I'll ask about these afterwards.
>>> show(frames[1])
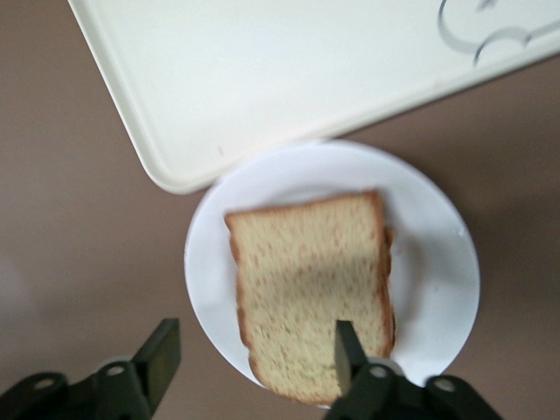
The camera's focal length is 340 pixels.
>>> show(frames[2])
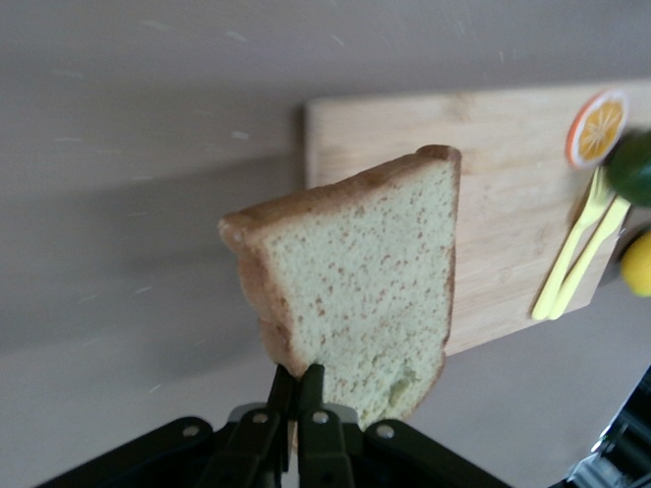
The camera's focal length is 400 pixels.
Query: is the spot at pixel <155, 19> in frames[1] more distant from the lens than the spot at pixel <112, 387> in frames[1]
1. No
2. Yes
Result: 2.
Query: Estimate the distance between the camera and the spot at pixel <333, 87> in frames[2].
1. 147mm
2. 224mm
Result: 2.
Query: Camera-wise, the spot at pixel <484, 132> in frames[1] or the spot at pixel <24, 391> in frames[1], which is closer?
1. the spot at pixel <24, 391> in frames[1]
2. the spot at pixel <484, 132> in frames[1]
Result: 1.
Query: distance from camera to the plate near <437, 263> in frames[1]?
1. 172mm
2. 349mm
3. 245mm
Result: 3.
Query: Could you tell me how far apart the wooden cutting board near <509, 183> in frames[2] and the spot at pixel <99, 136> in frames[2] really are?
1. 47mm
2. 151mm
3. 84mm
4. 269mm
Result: 4.
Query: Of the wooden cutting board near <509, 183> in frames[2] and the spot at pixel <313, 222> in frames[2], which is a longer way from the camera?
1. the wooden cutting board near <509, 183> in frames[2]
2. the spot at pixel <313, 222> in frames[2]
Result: 1.
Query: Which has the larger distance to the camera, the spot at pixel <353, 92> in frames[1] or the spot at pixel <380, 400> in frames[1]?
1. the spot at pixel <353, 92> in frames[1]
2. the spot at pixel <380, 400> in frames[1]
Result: 1.
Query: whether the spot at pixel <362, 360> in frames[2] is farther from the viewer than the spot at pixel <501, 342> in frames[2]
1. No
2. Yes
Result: 1.
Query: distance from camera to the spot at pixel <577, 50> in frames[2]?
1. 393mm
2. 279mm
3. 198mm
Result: 2.
